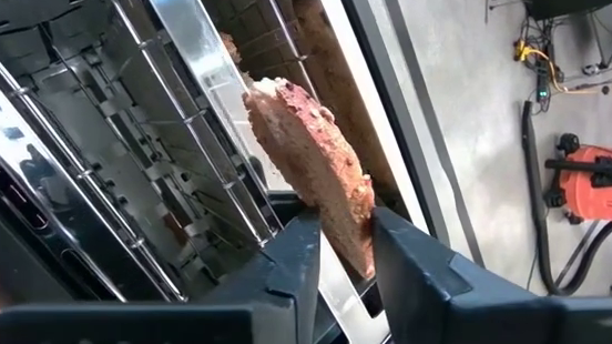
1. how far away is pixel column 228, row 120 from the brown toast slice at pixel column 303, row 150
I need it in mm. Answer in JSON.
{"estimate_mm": 23}
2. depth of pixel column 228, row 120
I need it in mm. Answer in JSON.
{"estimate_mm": 102}
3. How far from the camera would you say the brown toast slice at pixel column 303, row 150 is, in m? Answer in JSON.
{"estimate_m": 0.098}
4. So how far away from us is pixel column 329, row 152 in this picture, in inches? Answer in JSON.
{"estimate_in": 3.7}
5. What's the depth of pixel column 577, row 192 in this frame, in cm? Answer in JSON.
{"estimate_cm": 244.8}
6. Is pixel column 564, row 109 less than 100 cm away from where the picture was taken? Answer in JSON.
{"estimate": false}
